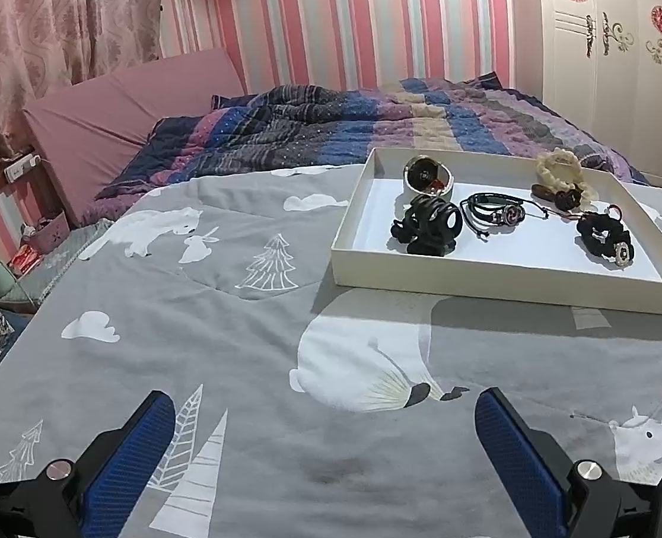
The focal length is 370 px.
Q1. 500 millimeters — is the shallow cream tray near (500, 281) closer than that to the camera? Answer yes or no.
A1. yes

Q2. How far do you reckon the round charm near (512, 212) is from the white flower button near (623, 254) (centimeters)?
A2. Measured in 3D, the distance from the round charm near (512, 212) to the white flower button near (623, 254) is 12.5 centimeters.

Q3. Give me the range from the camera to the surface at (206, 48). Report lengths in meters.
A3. The range from the camera to the surface at (206, 48) is 2.388 meters.

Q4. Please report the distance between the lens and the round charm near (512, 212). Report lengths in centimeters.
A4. The round charm near (512, 212) is at a depth of 33.5 centimeters.

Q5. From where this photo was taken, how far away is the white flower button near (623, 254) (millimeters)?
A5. The distance from the camera to the white flower button near (623, 254) is 271 millimeters.

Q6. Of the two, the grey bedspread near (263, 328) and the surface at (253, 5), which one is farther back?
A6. From the camera's viewpoint, the farther of the grey bedspread near (263, 328) and the surface at (253, 5) is the surface at (253, 5).

